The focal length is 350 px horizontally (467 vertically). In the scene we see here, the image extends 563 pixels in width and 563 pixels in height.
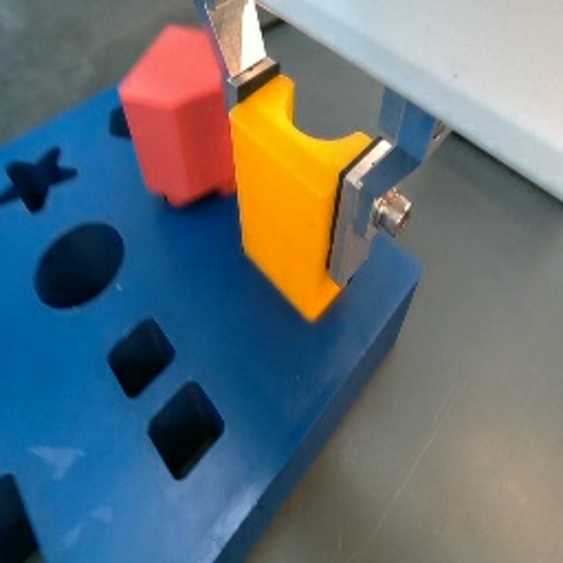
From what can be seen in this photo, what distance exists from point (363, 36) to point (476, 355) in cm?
17.6

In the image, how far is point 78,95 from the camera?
0.308 m

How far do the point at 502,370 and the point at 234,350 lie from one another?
6.18 inches

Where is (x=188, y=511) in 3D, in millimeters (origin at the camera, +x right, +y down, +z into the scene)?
(-30, 59, 118)

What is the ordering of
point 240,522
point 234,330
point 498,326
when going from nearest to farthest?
point 240,522 → point 234,330 → point 498,326

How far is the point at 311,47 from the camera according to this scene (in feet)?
1.258

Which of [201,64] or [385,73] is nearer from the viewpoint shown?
[385,73]

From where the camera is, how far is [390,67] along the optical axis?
2.86 inches

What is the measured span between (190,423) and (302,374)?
5.7 cm

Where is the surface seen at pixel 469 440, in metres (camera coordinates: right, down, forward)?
(0.101, 0.061, 0.178)

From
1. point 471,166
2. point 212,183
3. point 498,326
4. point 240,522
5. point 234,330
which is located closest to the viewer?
point 240,522

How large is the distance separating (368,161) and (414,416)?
0.402 ft

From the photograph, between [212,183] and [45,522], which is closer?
[45,522]

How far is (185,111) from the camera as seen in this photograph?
149 millimetres

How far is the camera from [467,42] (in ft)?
0.203

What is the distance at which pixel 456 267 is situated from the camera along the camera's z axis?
233 millimetres

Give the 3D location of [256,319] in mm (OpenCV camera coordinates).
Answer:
(-8, 12, 154)

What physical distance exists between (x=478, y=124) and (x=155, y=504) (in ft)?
0.412

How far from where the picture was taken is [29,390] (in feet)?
0.456

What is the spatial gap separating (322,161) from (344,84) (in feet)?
0.882

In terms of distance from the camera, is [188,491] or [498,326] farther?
[498,326]

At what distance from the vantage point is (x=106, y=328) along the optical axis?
15.3 cm

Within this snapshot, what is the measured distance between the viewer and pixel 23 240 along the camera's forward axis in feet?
0.585
